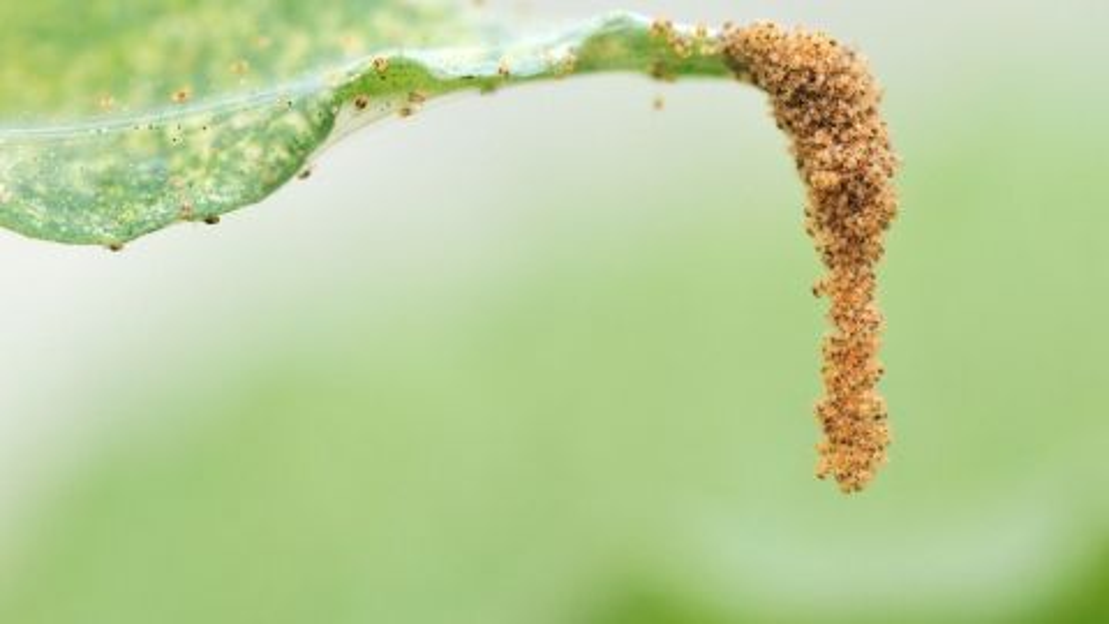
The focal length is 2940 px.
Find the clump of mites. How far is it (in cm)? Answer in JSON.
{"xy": [837, 223], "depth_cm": 11.3}
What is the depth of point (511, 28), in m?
0.111
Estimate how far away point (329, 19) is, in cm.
11.0
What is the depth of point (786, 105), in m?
0.112
